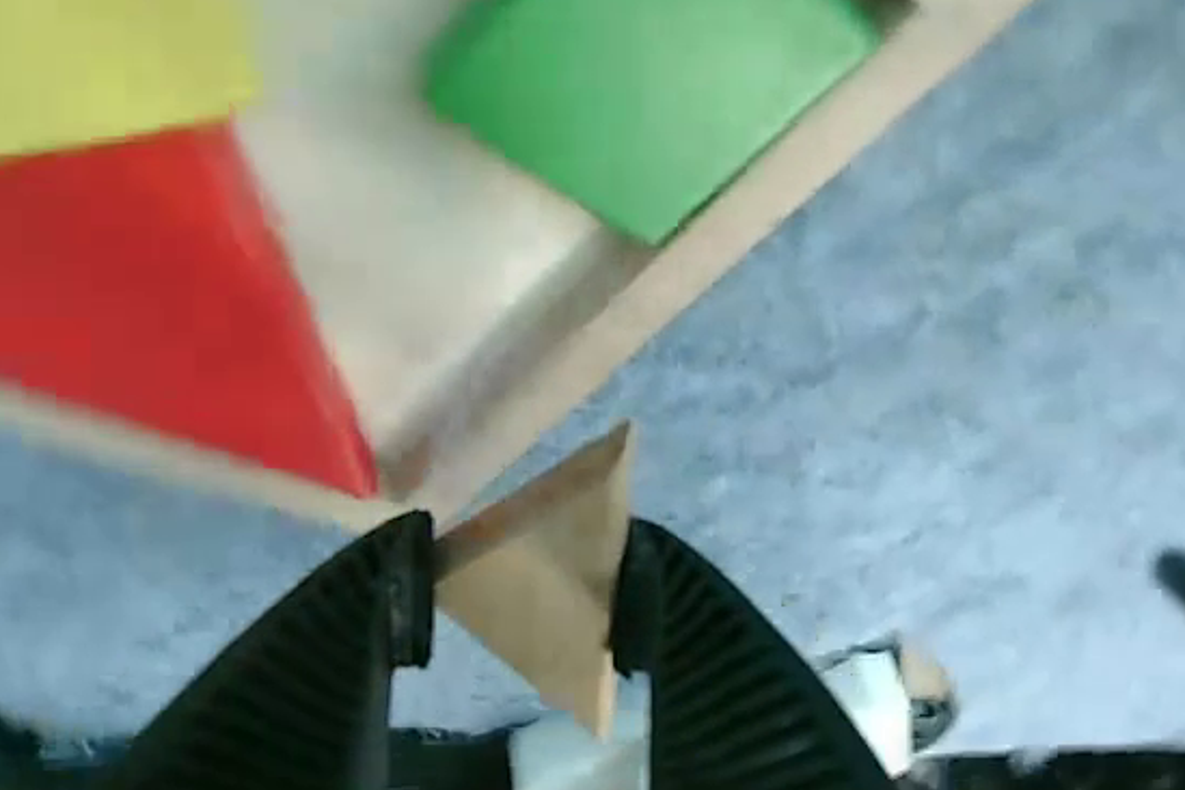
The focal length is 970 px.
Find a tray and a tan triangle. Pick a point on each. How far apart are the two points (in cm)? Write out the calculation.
Tray: pixel (799, 171), depth ~ 11.6 cm
Tan triangle: pixel (545, 538), depth ~ 11.4 cm
Offset in the image plane ~ 5.3 cm
Depth offset = 11.6 - 11.4 = 0.2 cm
Distance = sqrt(offset in the image plane**2 + depth offset**2) = sqrt(5.3**2 + 0.2**2) = 5.3 cm
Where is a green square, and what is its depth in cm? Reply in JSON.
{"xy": [652, 37], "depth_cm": 9.9}
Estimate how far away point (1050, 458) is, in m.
0.186
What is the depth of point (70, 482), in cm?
15.4
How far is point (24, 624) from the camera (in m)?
0.180
